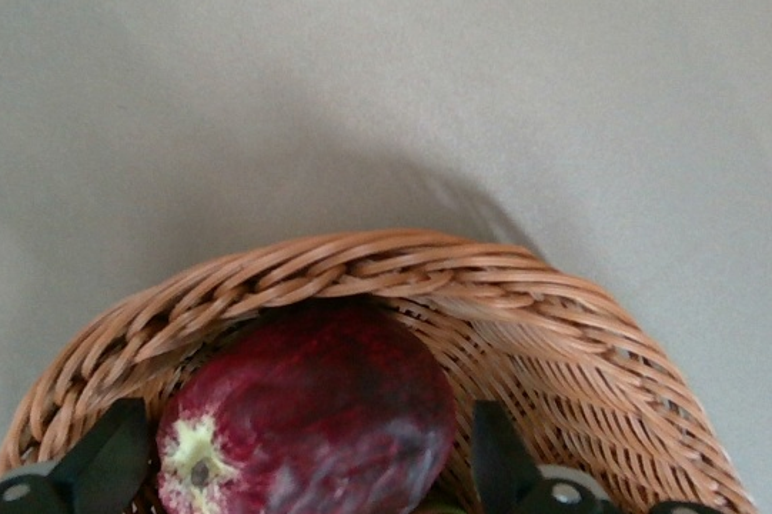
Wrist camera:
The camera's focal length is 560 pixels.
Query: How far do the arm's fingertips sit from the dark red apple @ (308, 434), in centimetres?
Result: 2.4 cm
